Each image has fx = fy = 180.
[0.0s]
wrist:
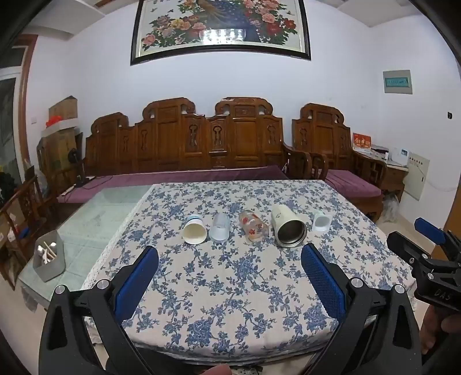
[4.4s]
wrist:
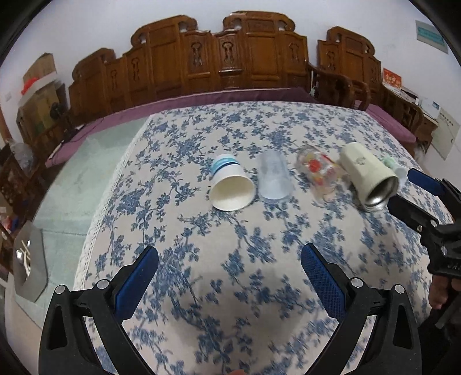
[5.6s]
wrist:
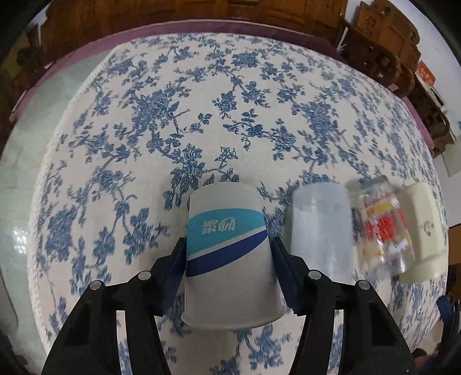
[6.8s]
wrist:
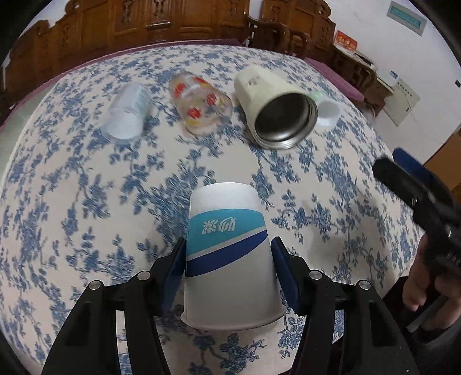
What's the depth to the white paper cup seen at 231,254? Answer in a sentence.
It's roughly 8.9 cm from the lens.
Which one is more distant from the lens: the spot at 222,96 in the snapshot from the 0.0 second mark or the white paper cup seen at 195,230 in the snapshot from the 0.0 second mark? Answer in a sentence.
The spot at 222,96 in the snapshot from the 0.0 second mark sits farther back.
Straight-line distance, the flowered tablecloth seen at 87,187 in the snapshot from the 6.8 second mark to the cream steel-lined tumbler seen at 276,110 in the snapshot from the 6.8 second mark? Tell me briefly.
27.3 cm or so.
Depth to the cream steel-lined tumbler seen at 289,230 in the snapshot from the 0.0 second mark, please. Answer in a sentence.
The cream steel-lined tumbler seen at 289,230 in the snapshot from the 0.0 second mark sits about 50.3 cm away.
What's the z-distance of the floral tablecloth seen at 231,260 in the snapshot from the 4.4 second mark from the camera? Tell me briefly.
Close to 23.7 cm.
